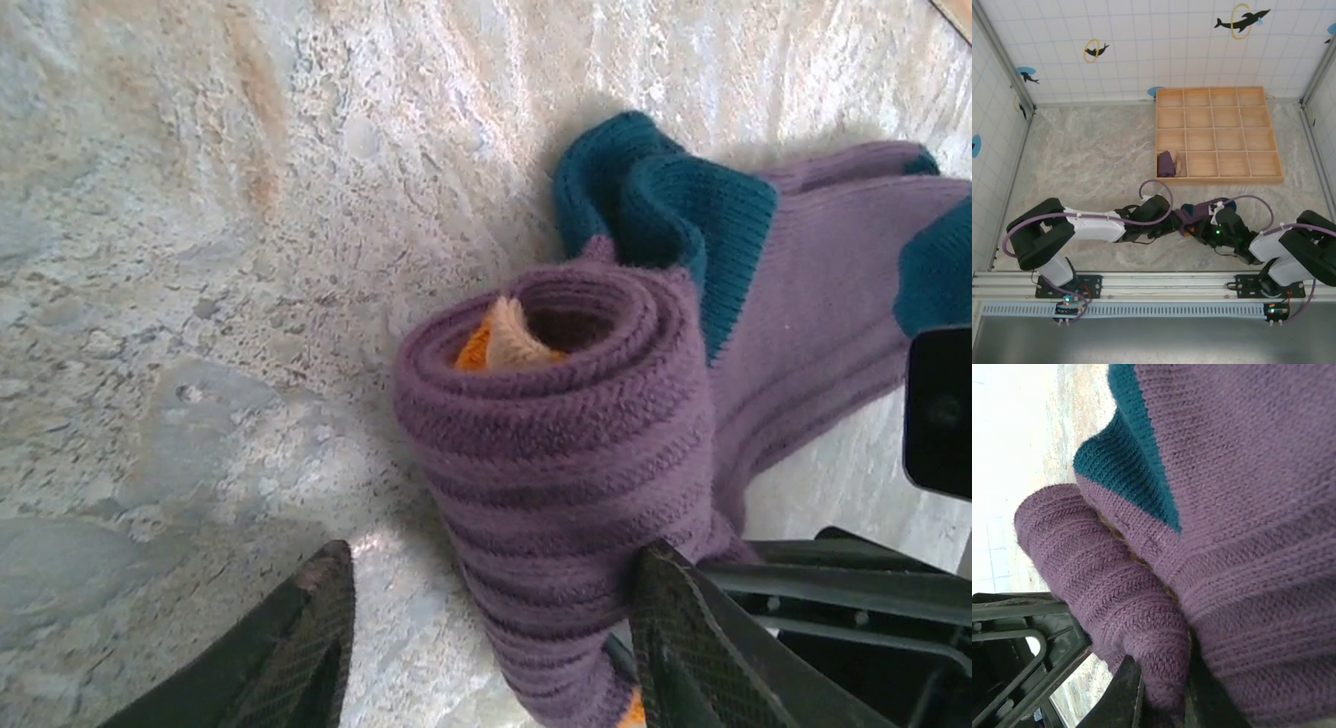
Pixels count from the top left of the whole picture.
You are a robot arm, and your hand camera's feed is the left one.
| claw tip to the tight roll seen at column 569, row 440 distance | 3.1 cm |
